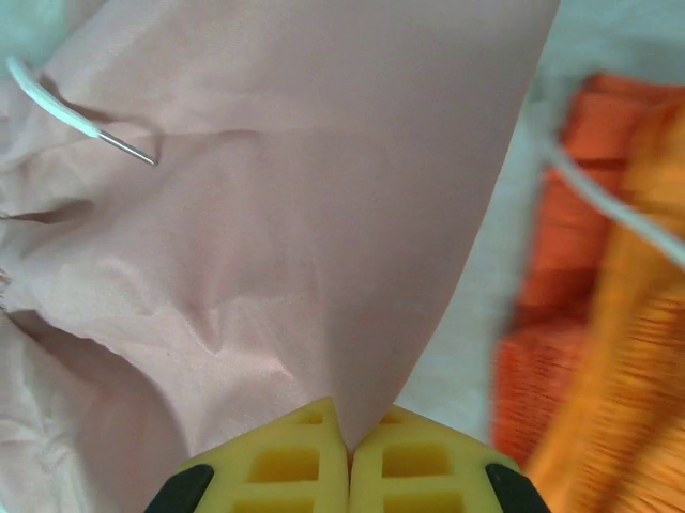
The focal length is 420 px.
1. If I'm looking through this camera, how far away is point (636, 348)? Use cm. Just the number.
18
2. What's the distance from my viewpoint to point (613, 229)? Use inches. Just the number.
8
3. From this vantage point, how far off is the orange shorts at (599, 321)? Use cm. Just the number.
19
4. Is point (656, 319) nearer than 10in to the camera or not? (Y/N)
Y.
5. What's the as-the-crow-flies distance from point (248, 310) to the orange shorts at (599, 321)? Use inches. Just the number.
6
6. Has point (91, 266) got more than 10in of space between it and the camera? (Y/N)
N.
